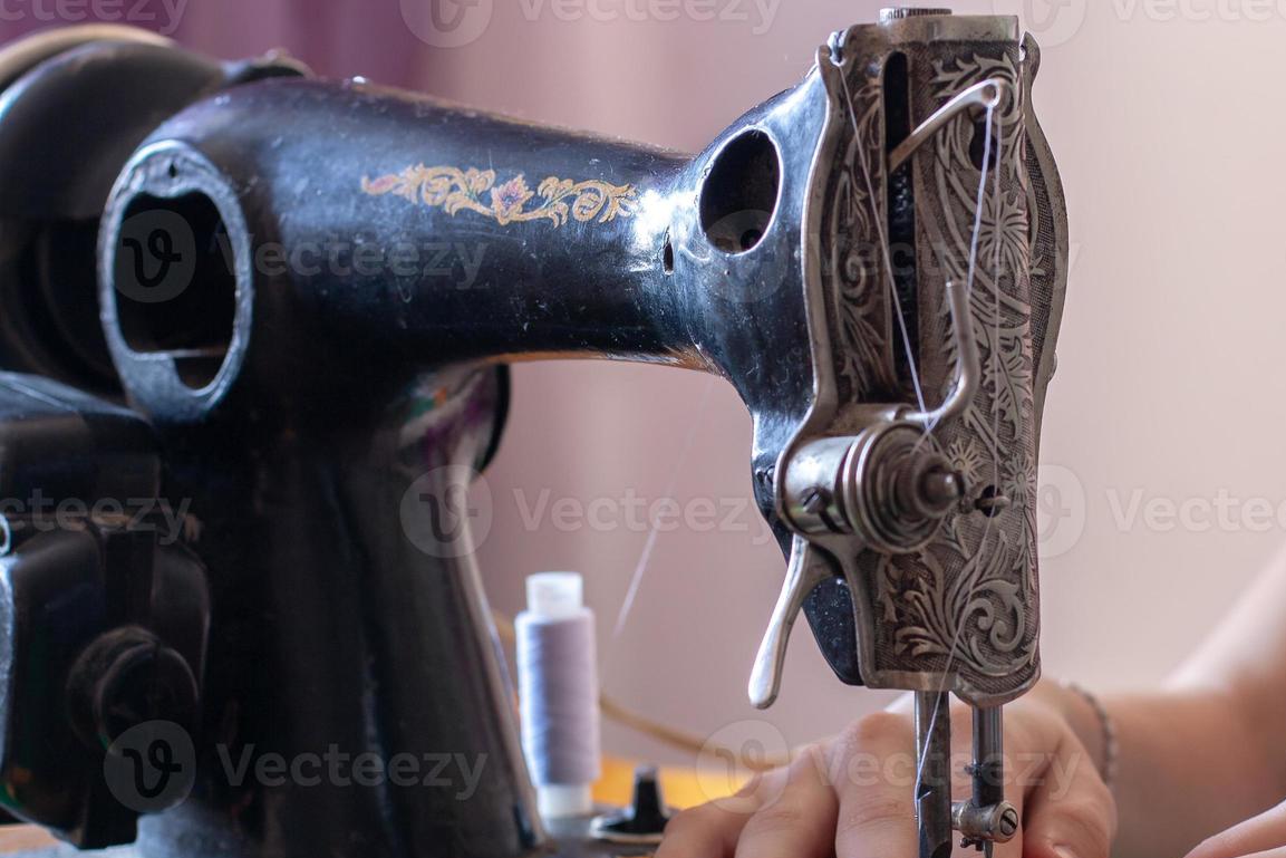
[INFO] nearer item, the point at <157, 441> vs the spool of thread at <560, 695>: The point at <157, 441>
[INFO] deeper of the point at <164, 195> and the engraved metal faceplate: The point at <164, 195>
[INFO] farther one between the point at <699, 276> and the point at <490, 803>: The point at <490, 803>
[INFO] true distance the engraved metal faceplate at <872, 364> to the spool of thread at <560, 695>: 26.7 cm
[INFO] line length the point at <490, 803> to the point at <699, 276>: 15.6 cm
